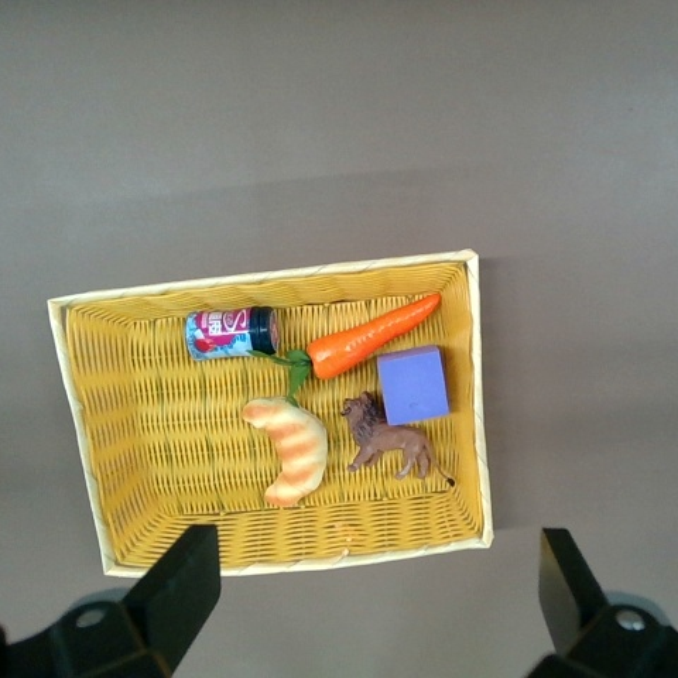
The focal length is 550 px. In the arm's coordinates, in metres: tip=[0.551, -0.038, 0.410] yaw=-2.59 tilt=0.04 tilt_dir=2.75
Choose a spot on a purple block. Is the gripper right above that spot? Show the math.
Purple block: at (414, 386)
Going straight down, the gripper lands at: (398, 342)
Gap right in the picture ≈ 0.015 m
Gap up in the picture ≈ -0.034 m
Picture right, in the arm's axes = (cos(yaw), sin(yaw)) = (cos(-2.59), sin(-2.59)) = (-0.852, -0.524)
Picture up, in the arm's axes = (-sin(yaw), cos(yaw)) = (0.524, -0.852)
Move = gap right × picture right + gap up × picture up = 0.015 × (-0.852, -0.524) + (-0.034) × (0.524, -0.852) = (-0.031, 0.021) m
Goal = tip + move = (0.551, -0.038) + (-0.031, 0.021) = (0.520, -0.017) m
Length of the move = √((-0.031)² + 0.021²) = 0.037 m
Lined up (within 0.02 m)? 0.037 ≥ 0.02, so no
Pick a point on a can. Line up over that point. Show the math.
Can: at (228, 334)
Going straight down, the gripper lands at: (398, 342)
Gap right in the picture ≈ -0.158 m
Gap up in the picture ≈ 0.018 m
Picture right, in the arm's axes = (cos(yaw), sin(yaw)) = (cos(-2.59), sin(-2.59)) = (-0.852, -0.524)
Picture up, in the arm's axes = (-sin(yaw), cos(yaw)) = (0.524, -0.852)
Move = gap right × picture right + gap up × picture up = -0.158 × (-0.852, -0.524) + 0.018 × (0.524, -0.852) = (0.144, 0.067) m
Goal = tip + move = (0.551, -0.038) + (0.144, 0.067) = (0.695, 0.029) m
Length of the move = √(0.144² + 0.067²) = 0.159 m
Already lined up (within 0.02 m)? 0.159 ≥ 0.02, so no
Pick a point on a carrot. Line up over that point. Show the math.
Carrot: at (373, 336)
Going straight down, the gripper lands at: (398, 342)
Gap right in the picture ≈ -0.023 m
Gap up in the picture ≈ 0.010 m
Picture right, in the arm's axes = (cos(yaw), sin(yaw)) = (cos(-2.59), sin(-2.59)) = (-0.852, -0.524)
Picture up, in the arm's axes = (-sin(yaw), cos(yaw)) = (0.524, -0.852)
Move = gap right × picture right + gap up × picture up = -0.023 × (-0.852, -0.524) + 0.010 × (0.524, -0.852) = (0.025, 0.004) m
Goal = tip + move = (0.551, -0.038) + (0.025, 0.004) = (0.576, -0.034) m
Length of the move = √(0.025² + 0.004²) = 0.025 m
Already lined up (within 0.02 m)? 0.025 ≥ 0.02, so no
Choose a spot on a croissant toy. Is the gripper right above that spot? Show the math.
Croissant toy: at (287, 449)
Going straight down, the gripper lands at: (398, 342)
Gap right in the picture ≈ -0.112 m
Gap up in the picture ≈ -0.100 m
Picture right, in the arm's axes = (cos(yaw), sin(yaw)) = (cos(-2.59), sin(-2.59)) = (-0.852, -0.524)
Picture up, in the arm's axes = (-sin(yaw), cos(yaw)) = (0.524, -0.852)
Move = gap right × picture right + gap up × picture up = -0.112 × (-0.852, -0.524) + (-0.100) × (0.524, -0.852) = (0.043, 0.144) m
Goal = tip + move = (0.551, -0.038) + (0.043, 0.144) = (0.594, 0.106) m
Length of the move = √(0.043² + 0.144²) = 0.150 m
Lined up (within 0.02 m)? 0.150 ≥ 0.02, so no
